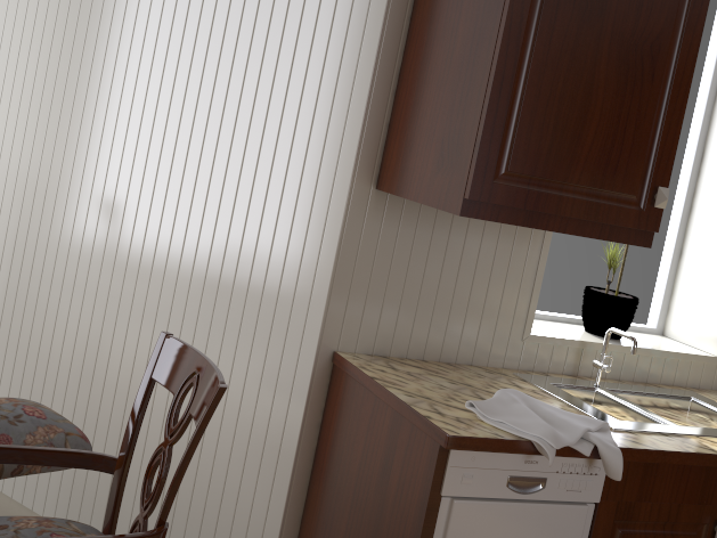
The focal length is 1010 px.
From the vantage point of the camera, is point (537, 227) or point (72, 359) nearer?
point (537, 227)

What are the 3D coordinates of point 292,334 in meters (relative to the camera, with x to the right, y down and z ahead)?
(-0.18, 0.17, 2.72)

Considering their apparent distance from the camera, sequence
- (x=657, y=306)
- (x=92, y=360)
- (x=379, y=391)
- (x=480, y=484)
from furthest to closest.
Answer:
(x=657, y=306) > (x=92, y=360) > (x=379, y=391) > (x=480, y=484)

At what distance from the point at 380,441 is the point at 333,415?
0.27 metres

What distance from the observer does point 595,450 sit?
2.33 metres

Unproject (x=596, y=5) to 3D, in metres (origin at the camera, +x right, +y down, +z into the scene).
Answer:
(0.54, -0.60, 2.28)

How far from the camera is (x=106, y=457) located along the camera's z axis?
1.97 m

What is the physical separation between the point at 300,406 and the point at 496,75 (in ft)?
3.41

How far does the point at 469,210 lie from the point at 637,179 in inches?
17.8

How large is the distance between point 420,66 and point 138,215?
103 centimetres

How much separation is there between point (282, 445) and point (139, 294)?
0.66 m

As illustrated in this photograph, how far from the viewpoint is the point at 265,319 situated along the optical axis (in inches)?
109

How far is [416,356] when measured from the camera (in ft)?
9.24

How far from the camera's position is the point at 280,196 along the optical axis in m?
2.74

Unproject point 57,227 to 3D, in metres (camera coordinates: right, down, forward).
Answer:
(-0.97, -0.13, 3.22)

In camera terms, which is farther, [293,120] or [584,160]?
[293,120]

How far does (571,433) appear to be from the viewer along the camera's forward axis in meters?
2.32

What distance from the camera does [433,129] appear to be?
242 cm

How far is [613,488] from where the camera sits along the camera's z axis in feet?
7.94

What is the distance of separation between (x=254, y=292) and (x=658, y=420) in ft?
3.65

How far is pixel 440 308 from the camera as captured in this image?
111 inches

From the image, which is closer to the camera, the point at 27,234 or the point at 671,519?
the point at 671,519

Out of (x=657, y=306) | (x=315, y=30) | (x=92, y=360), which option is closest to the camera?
(x=315, y=30)
